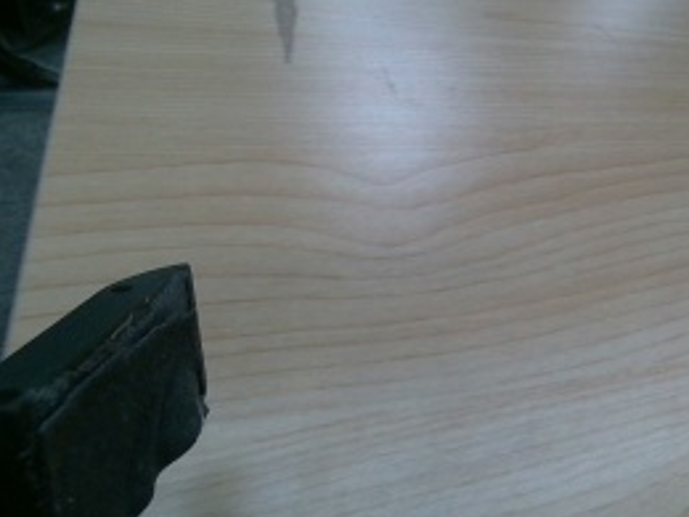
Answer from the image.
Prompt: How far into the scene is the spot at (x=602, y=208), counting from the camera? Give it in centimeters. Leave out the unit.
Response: 17.4

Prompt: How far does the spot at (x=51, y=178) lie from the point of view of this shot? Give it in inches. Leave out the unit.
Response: 6.5

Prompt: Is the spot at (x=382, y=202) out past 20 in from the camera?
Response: No

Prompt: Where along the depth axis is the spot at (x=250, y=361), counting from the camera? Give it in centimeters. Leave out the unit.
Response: 13.2

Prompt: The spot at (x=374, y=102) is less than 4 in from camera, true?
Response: No

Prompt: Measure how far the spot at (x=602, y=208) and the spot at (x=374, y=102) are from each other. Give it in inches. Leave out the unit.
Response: 3.3

